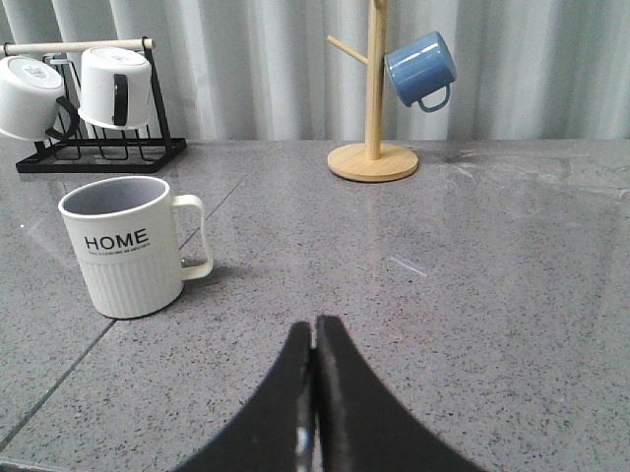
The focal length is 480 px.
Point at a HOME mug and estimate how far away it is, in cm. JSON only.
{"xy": [119, 220], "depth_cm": 35.3}
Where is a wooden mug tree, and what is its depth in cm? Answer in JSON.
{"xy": [370, 161], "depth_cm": 66.9}
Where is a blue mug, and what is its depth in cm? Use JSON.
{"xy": [420, 68], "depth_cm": 58.3}
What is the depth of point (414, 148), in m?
0.75
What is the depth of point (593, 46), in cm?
71.1
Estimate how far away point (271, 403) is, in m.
0.08
